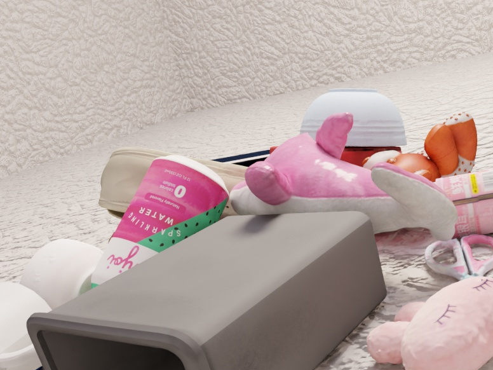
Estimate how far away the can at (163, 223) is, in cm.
60.2
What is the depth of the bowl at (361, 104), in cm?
79.8
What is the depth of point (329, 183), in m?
0.526
